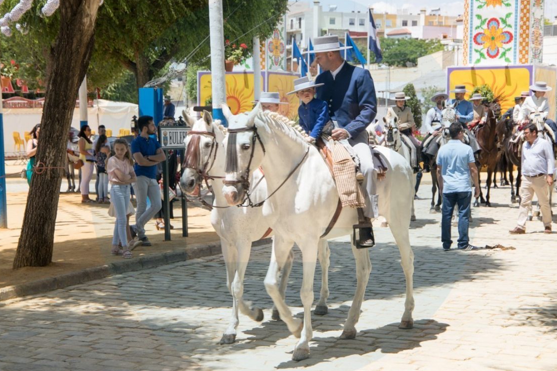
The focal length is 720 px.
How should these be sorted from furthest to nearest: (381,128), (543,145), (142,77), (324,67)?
(381,128)
(142,77)
(543,145)
(324,67)

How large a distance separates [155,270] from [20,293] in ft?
7.60

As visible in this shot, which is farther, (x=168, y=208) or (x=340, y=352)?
(x=168, y=208)

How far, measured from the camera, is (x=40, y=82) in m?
41.6

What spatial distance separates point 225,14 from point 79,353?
49.4 ft

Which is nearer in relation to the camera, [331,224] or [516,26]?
[331,224]

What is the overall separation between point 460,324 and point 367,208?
1.73m

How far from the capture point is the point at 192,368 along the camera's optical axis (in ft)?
20.5

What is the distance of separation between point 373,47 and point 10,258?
2614 cm

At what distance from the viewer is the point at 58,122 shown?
413 inches

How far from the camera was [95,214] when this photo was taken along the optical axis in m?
17.6

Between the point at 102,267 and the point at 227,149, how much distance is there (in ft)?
16.4

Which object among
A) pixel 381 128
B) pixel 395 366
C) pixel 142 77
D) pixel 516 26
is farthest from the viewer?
pixel 516 26

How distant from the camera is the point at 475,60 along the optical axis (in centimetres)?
3022

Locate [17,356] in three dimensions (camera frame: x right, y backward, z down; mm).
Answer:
(-2384, -6619, 1560)

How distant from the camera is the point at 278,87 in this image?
110 feet

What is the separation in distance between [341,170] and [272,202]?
0.72 m

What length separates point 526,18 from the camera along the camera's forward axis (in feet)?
94.5

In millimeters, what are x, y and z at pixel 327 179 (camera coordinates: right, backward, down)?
(458, -6715, -58)

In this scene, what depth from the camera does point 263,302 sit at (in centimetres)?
885

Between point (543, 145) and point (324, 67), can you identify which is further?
point (543, 145)

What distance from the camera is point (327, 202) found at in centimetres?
668

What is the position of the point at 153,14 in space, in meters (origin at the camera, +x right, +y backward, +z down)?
(-3.25, -18.78, -4.43)
